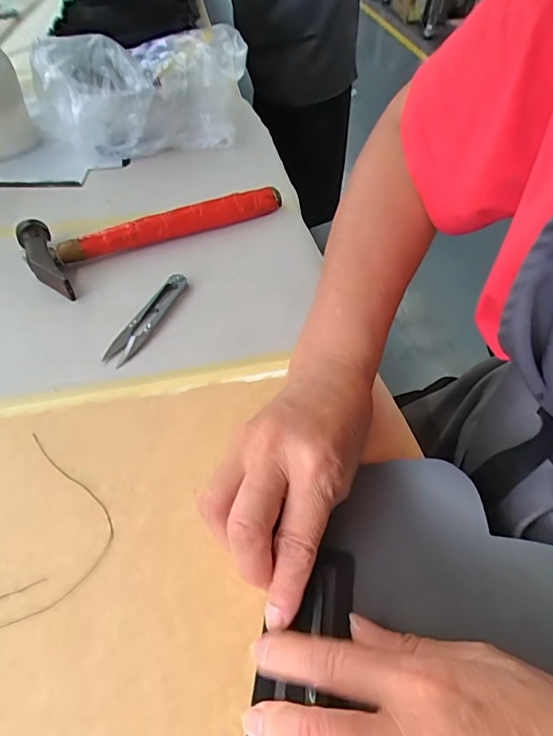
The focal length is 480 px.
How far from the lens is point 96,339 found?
0.38m

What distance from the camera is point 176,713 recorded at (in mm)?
226

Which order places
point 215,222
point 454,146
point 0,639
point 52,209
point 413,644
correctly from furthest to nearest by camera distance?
point 52,209 → point 215,222 → point 454,146 → point 0,639 → point 413,644

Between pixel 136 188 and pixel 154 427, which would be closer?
pixel 154 427

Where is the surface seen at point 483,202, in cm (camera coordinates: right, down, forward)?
(12.8, -10.3, 29.7)

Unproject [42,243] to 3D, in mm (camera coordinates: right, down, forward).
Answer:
(-205, -109, 420)

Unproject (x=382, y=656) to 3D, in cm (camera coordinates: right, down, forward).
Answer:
(4.5, 12.2, 20.2)

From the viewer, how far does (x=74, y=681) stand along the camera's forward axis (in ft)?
0.76

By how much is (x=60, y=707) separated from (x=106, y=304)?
28.0 cm

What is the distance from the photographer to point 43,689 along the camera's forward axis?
22.9cm

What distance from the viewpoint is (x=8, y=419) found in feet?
1.08

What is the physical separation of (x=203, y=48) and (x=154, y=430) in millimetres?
448

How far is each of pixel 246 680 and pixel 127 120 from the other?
0.52 m

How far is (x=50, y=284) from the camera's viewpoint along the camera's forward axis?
41.0cm

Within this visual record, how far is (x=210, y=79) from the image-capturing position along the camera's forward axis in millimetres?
540

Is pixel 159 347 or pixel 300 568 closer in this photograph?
pixel 300 568

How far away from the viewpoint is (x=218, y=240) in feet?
1.55

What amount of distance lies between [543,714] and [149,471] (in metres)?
0.23

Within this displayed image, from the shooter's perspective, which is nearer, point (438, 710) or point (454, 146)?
point (438, 710)

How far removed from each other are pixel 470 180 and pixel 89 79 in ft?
1.33

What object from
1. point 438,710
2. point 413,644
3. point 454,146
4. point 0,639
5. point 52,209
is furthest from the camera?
point 52,209

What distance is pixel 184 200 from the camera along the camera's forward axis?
2.024 feet

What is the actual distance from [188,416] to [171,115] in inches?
14.84
